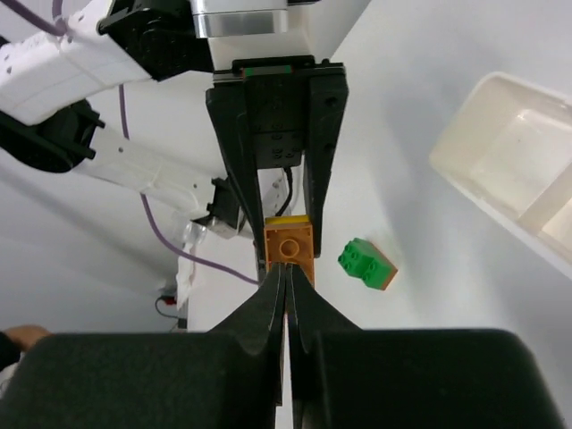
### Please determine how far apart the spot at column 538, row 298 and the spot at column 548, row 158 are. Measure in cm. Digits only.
12.1

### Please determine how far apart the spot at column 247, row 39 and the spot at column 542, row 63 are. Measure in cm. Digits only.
30.2

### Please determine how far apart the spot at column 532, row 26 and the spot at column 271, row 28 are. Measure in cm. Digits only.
32.8

